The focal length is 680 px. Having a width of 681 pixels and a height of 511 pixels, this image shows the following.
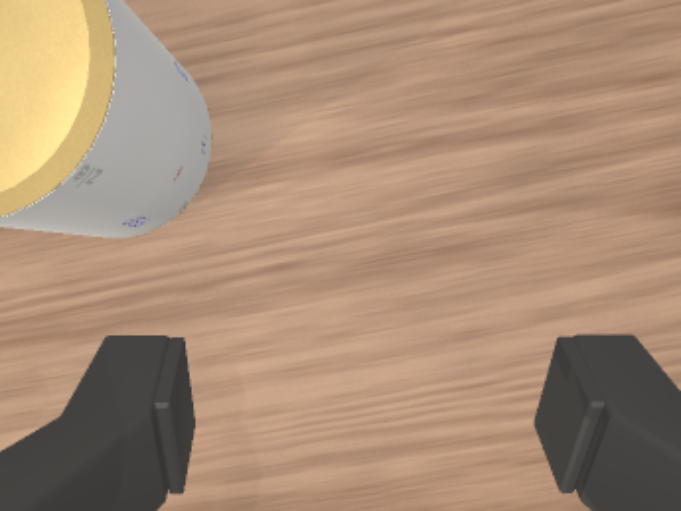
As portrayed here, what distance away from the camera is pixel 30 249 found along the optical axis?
260 mm

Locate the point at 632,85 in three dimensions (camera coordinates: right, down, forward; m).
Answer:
(0.105, -0.060, 0.255)

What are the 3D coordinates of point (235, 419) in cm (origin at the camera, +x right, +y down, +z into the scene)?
(-4.1, 6.4, 25.8)

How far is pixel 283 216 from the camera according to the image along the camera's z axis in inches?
10.16

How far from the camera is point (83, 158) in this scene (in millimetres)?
154

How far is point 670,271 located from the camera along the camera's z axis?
0.254 m

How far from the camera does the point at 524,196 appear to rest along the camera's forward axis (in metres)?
0.256

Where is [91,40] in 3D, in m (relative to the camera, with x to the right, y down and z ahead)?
(-0.055, -0.047, 0.150)

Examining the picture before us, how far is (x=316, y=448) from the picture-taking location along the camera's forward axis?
0.257 metres

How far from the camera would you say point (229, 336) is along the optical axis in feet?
0.846

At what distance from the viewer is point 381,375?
0.256 meters

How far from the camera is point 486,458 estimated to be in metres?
0.255
